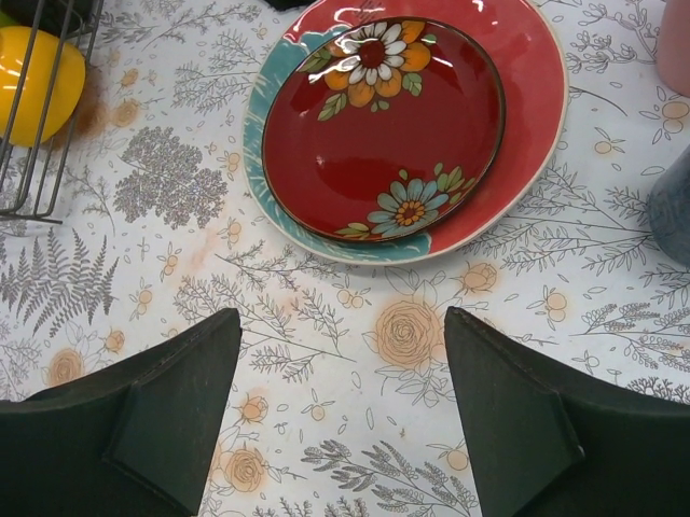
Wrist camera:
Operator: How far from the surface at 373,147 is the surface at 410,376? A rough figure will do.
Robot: Best guess: 15 cm.
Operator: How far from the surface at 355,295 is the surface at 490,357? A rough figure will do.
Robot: Best guess: 18 cm.
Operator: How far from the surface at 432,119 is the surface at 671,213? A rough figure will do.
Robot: Best guess: 14 cm.
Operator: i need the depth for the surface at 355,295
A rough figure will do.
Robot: That's 28 cm.
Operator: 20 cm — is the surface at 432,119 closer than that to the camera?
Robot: no
